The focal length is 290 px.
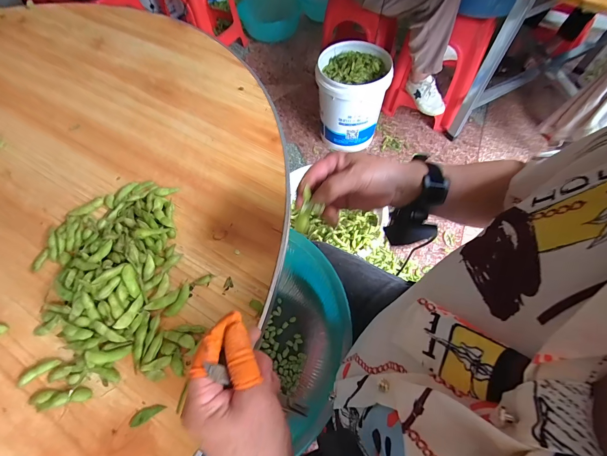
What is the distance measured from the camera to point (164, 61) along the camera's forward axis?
1.918 feet

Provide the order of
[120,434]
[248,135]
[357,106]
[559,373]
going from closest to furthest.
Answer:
[559,373] → [120,434] → [248,135] → [357,106]

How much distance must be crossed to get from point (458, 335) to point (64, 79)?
2.520 feet

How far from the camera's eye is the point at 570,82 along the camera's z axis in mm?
1591

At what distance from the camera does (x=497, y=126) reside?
4.760 feet

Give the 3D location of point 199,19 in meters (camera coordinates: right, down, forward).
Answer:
(-0.561, -1.123, 1.589)

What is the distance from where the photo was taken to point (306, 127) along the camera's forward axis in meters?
1.53

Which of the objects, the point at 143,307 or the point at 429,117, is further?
the point at 429,117

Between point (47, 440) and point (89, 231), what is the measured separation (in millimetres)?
229

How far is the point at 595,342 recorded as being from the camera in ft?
0.45

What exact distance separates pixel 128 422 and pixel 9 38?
843mm

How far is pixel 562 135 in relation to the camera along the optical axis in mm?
1231

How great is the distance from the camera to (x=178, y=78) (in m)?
0.56

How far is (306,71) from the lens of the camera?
1.75 metres

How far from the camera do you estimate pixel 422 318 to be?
0.23 m

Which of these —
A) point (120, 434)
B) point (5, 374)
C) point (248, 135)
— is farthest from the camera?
point (248, 135)

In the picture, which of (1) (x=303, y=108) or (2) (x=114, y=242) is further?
(1) (x=303, y=108)

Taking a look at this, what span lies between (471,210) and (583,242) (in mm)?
185

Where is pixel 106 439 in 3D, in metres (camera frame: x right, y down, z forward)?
(-0.191, 0.205, 0.285)

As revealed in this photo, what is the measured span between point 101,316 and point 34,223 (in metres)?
0.20

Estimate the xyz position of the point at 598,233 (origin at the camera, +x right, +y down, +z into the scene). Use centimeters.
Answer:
(17.3, 0.3, 17.3)

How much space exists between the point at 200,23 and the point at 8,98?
1376 millimetres

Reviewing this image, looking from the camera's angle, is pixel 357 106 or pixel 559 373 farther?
pixel 357 106
